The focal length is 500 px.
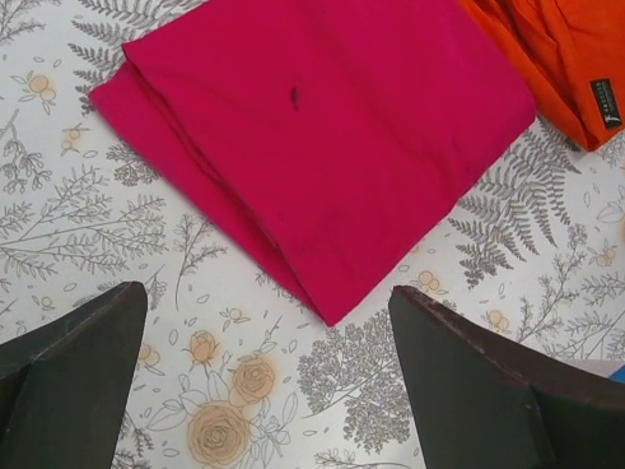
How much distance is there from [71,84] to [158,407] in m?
0.223

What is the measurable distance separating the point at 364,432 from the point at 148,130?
0.247 meters

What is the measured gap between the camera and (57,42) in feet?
1.089

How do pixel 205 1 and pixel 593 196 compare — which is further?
pixel 593 196

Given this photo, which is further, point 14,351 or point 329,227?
point 329,227

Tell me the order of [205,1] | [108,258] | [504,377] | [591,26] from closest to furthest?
[504,377] < [108,258] < [205,1] < [591,26]

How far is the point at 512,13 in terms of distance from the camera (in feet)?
1.320

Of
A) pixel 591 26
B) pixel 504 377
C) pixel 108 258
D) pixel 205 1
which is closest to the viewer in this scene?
pixel 504 377

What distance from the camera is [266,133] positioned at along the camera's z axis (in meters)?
0.332

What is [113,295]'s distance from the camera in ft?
0.417

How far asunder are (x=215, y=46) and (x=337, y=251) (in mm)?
161

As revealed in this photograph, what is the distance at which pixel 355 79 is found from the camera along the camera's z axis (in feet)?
1.181

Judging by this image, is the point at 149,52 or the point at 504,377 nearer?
the point at 504,377

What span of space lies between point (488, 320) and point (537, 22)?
9.23 inches

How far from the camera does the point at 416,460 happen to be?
341 millimetres

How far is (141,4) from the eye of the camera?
0.352m

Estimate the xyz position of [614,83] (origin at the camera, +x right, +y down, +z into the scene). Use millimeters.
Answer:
(231, -116, 401)

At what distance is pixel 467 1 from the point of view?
0.408m

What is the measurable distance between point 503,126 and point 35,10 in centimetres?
34.9

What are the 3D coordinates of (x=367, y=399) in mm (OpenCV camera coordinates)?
(36, 111, 340)

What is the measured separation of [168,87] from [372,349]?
0.223 metres

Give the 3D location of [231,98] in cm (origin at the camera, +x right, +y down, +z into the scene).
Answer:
(-5.5, -9.0, 33.0)

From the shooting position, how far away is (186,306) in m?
0.321
